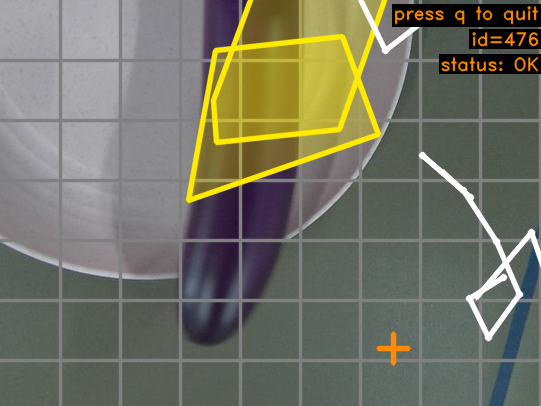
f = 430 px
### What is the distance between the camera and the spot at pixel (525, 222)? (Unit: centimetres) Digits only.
26.1

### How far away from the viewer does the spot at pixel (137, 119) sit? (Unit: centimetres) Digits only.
20.5

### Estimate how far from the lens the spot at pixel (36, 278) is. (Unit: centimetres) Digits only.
21.3

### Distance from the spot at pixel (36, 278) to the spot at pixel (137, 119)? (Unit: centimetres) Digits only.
9.4

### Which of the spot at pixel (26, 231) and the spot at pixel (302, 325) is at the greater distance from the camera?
spot at pixel (302, 325)

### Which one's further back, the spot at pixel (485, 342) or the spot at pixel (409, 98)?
spot at pixel (485, 342)

